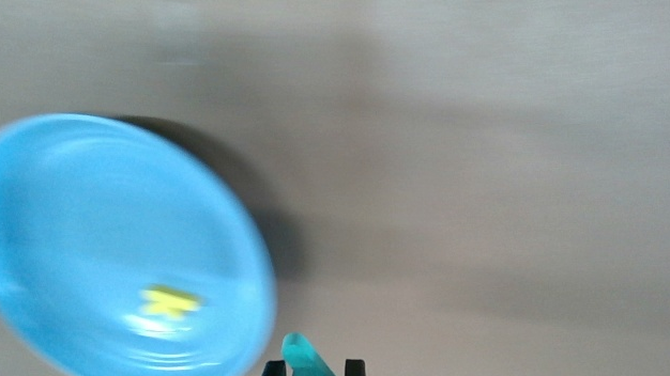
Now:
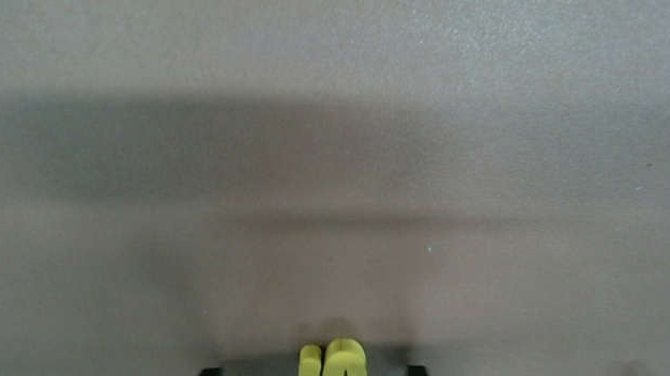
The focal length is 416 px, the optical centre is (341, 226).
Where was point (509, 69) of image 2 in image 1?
[594, 358]
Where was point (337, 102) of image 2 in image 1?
[508, 356]
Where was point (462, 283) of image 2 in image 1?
out of view
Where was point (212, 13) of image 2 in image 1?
[462, 318]
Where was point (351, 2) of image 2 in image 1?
[526, 324]
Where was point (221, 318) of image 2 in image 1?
out of view
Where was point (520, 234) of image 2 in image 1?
out of view
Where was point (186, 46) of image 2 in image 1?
[446, 327]
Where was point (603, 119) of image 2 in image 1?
out of view
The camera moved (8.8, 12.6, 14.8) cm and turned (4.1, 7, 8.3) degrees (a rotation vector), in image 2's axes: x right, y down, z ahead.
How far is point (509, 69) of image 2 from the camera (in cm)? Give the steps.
In image 1: (594, 358)
Lens distortion: small
Corrected for the turn = (594, 358) rotated by (-4.1, -7, -8.3) degrees = (551, 348)
Shift in y = 348 - 69 = 279 px
Pixels from centre = 348 - 226 = 122 px
Depth = (focal length · move down - pixels from centre · move ahead) / shift = (416 · 12.6 - 122 · 14.8) / 279 = (5241.6 - 1805.6) / 279 = 3436 / 279 = 12.3 cm
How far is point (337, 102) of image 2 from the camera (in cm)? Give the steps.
In image 1: (508, 356)
Lens distortion: small
Corrected for the turn = (508, 356) rotated by (-4.1, -7, -8.3) degrees = (473, 361)
Shift in y = 361 - 102 = 259 px
Pixels from centre = 361 - 226 = 135 px
Depth = (focal length · move down - pixels from centre · move ahead) / shift = (416 · 12.6 - 135 · 14.8) / 259 = (5241.6 - 1998) / 259 = 3243.6 / 259 = 12.5 cm
